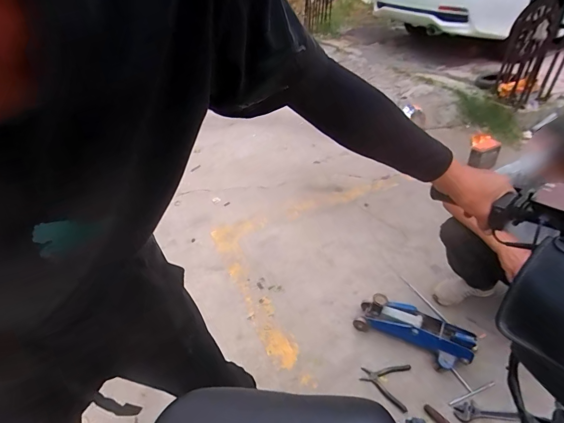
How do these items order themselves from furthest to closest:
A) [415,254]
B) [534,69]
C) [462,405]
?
[534,69] > [415,254] > [462,405]

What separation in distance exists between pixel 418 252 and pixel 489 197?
50.05 inches

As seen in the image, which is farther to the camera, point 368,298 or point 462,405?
point 368,298

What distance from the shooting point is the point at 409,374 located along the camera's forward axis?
1.265 m

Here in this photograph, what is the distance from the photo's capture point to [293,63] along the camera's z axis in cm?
36.3

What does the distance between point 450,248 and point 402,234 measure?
51.3 centimetres

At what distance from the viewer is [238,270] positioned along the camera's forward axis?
1.638 meters

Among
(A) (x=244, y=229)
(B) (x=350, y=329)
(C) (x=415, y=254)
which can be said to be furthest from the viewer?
(A) (x=244, y=229)

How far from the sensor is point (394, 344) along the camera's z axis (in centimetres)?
134.7

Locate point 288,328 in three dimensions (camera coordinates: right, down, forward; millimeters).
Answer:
(24, 469, 1394)

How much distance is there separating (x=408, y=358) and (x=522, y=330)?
0.871 metres

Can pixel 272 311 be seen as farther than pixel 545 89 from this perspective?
No

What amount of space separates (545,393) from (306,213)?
1248mm

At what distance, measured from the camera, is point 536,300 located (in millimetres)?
503

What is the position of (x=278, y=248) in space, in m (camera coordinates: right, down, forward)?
(-0.018, 0.190, 1.763)

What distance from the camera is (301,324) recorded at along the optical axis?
1.408 m

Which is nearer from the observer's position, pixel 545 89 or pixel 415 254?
pixel 415 254

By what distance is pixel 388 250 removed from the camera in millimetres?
1726

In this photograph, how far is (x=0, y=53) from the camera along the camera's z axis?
17.6 cm

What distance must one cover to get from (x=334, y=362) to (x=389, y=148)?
99.9 centimetres

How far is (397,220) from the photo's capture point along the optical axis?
1.939 metres

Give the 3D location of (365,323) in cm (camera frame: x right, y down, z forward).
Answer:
(31.9, 43.3, 135.3)

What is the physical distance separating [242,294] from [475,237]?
93.1cm
